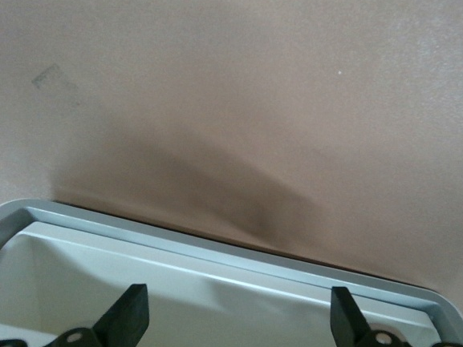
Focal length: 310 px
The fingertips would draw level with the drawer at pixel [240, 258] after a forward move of 0.8 inches.
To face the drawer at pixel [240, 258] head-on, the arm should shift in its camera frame up.
